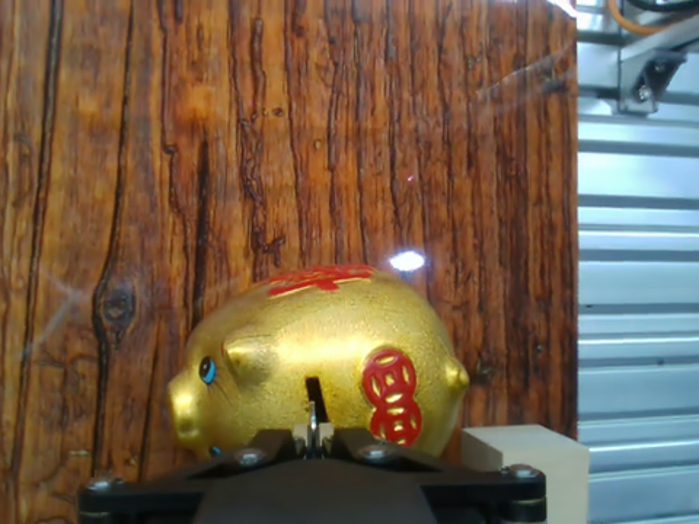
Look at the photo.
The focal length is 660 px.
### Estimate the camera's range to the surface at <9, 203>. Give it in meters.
0.383 m

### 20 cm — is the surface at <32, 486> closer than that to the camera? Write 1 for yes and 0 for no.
0

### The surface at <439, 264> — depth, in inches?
18.0 in

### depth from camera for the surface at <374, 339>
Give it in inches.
12.7 in

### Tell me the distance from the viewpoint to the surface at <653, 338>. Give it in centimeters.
50.7 cm

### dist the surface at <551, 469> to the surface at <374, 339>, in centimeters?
17.2 cm

